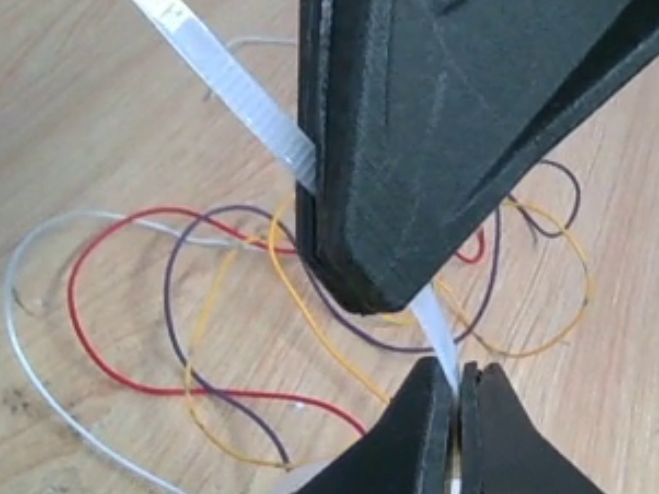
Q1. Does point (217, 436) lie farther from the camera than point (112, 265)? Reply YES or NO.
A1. NO.

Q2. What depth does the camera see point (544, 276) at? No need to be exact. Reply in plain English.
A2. That's 386 mm.

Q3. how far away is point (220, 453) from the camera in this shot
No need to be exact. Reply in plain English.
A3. 291 mm or so.

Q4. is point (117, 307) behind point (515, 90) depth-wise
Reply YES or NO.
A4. YES.

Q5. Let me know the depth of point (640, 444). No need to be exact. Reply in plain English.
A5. 327 mm or so.

